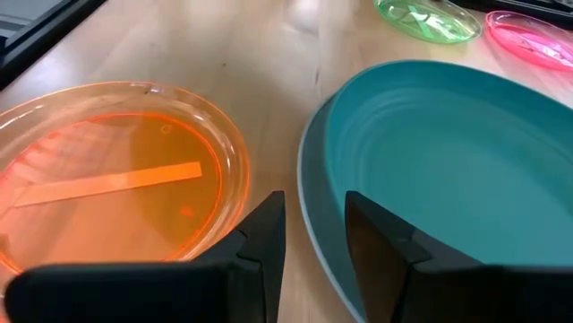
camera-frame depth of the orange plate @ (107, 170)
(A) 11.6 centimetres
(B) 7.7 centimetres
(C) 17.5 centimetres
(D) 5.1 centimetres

(C) 17.5 centimetres

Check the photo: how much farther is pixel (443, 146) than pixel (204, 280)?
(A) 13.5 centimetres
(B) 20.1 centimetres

(B) 20.1 centimetres

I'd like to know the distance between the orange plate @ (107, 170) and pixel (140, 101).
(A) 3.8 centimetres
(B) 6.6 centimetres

(B) 6.6 centimetres

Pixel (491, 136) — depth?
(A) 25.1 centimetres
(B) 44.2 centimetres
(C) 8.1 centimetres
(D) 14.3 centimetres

(A) 25.1 centimetres

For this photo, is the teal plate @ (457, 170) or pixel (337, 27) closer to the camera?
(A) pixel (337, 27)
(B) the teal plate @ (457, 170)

(B) the teal plate @ (457, 170)

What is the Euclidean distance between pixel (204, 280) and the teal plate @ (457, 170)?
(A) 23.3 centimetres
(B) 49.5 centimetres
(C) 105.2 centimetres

(A) 23.3 centimetres

